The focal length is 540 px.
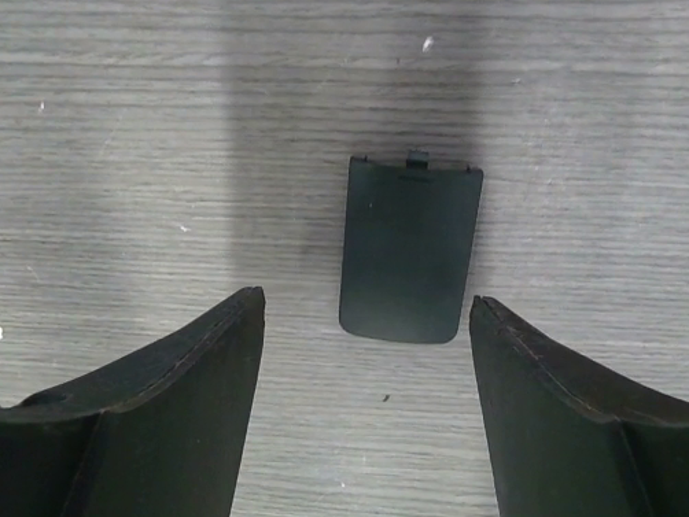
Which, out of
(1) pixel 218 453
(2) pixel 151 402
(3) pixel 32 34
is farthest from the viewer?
(3) pixel 32 34

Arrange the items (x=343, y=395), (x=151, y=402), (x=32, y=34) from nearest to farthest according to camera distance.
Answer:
(x=151, y=402) → (x=32, y=34) → (x=343, y=395)

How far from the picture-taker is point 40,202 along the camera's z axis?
172 mm

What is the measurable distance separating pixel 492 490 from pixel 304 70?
160 millimetres

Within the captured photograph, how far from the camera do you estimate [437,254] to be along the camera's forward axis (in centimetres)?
15.8

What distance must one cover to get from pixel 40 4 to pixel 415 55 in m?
0.104

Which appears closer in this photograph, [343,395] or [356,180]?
[356,180]

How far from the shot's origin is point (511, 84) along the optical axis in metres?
0.143

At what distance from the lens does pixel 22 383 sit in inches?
7.89

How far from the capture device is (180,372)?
9.1cm

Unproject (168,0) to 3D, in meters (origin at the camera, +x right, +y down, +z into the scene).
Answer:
(-0.048, -0.070, 0.145)

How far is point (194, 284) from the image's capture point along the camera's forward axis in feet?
0.581

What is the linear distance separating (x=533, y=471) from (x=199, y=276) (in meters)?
0.120

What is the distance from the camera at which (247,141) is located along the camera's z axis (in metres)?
0.157

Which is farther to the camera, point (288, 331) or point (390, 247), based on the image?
point (288, 331)

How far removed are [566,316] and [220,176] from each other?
11.6cm

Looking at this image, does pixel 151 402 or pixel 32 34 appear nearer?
pixel 151 402

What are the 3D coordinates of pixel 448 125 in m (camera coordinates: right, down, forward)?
(0.029, -0.038, 0.149)

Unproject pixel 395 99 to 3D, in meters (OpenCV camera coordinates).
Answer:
(0.014, -0.044, 0.148)

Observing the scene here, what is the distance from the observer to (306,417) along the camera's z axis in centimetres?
19.3

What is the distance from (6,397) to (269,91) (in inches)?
5.94

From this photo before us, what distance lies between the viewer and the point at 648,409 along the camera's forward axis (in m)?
0.070

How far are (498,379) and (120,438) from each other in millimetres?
75
